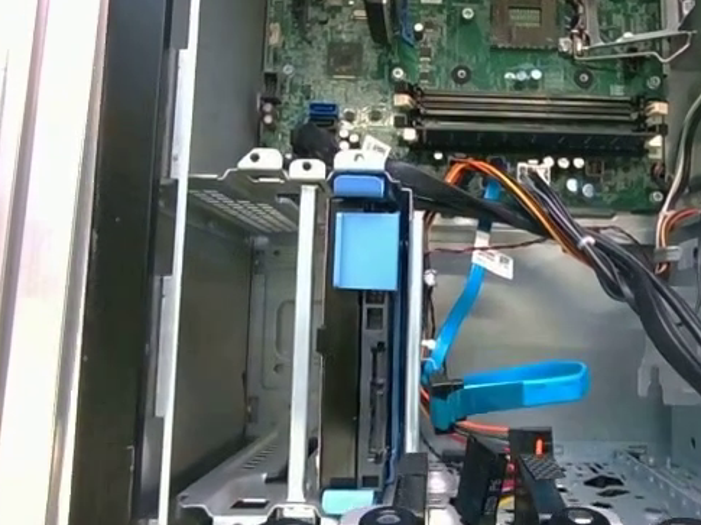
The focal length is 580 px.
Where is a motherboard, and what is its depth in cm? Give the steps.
Pixel: (432, 28)
Endpoints: (266, 58), (659, 58)
Apparent span = 659 - 266 = 393 px
Physical span ≈ 24.3 cm
Distance = focal length · physical span / apparent span = 580 · 24.3 / 393 = 35.9 cm
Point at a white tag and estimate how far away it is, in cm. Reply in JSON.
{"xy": [496, 262], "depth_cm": 29.6}
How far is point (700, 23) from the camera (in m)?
0.324
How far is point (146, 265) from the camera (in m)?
0.179
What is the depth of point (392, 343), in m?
0.202
